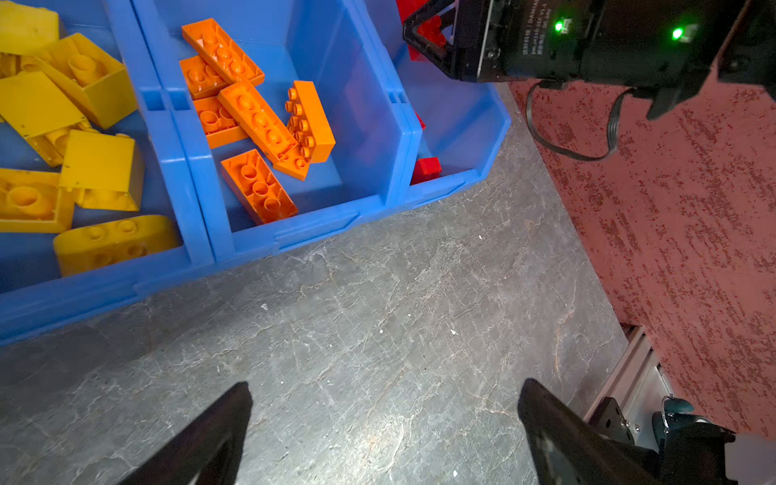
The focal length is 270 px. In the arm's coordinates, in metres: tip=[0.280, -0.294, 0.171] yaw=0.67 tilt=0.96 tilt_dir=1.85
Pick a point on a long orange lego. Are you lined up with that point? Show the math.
Long orange lego: at (246, 172)
Going straight down, the gripper lands at: (289, 378)
Error right in the picture ≈ -0.060 m
Error up in the picture ≈ 0.153 m
Picture right, in the arm's axes = (cos(yaw), sin(yaw)) = (cos(0.67), sin(0.67)) = (0.784, 0.621)
Picture up, in the arm's axes = (-sin(yaw), cos(yaw)) = (-0.621, 0.784)
Move = error right * picture right + error up * picture up = -0.060 * (0.784, 0.621) + 0.153 * (-0.621, 0.784) = (-0.142, 0.083) m
Goal = tip + move = (0.280, -0.294) + (-0.142, 0.083) = (0.138, -0.211) m
Length of the move = sqrt((-0.142)^2 + 0.083^2) = 0.164 m
Lined up (within 0.02 m)? 0.164 >= 0.02, so no
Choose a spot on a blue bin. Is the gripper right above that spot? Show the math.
Blue bin: at (313, 41)
Going straight down, the gripper lands at: (289, 378)
Error right in the picture ≈ -0.025 m (measured in the arm's xy plane; from this camera angle, the point appears right of the landing spot)
Error up in the picture ≈ 0.288 m
Picture right, in the arm's axes = (cos(yaw), sin(yaw)) = (cos(0.67), sin(0.67)) = (0.784, 0.621)
Picture up, in the arm's axes = (-sin(yaw), cos(yaw)) = (-0.621, 0.784)
Move = error right * picture right + error up * picture up = -0.025 * (0.784, 0.621) + 0.288 * (-0.621, 0.784) = (-0.198, 0.210) m
Goal = tip + move = (0.280, -0.294) + (-0.198, 0.210) = (0.082, -0.084) m
Length of the move = sqrt((-0.198)^2 + 0.210^2) = 0.289 m
Lined up (within 0.02 m)? 0.289 >= 0.02, so no
